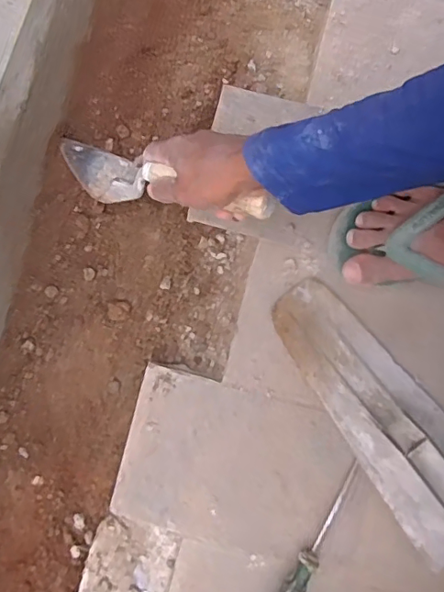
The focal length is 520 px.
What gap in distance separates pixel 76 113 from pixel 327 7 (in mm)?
309

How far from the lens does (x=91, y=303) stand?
59.1 cm

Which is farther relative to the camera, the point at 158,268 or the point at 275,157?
the point at 158,268

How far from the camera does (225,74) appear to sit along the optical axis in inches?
22.37

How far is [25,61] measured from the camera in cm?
45.3

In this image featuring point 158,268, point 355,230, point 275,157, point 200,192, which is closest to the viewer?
point 275,157

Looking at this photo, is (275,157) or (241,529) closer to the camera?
(275,157)

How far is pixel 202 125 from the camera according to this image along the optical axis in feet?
1.86

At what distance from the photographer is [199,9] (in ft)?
1.84

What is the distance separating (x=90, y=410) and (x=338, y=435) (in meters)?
0.27

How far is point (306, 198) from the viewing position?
0.41 meters

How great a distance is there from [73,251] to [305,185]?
31.1 cm

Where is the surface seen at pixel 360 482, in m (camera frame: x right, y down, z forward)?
(0.138, 0.180, 0.560)

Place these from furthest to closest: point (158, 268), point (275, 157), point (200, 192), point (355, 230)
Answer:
point (158, 268) > point (355, 230) > point (200, 192) > point (275, 157)

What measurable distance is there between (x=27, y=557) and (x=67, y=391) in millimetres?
170

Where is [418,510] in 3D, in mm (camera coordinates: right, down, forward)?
(194, 205, 557)

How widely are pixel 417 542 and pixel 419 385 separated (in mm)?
148

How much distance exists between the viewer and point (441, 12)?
0.53 metres

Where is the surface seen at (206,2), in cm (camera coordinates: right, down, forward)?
(-1.7, -33.9, 56.0)

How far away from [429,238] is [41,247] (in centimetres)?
41.5

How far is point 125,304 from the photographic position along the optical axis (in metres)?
0.59

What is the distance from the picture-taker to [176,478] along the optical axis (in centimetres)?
56.5

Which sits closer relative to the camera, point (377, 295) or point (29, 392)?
point (377, 295)
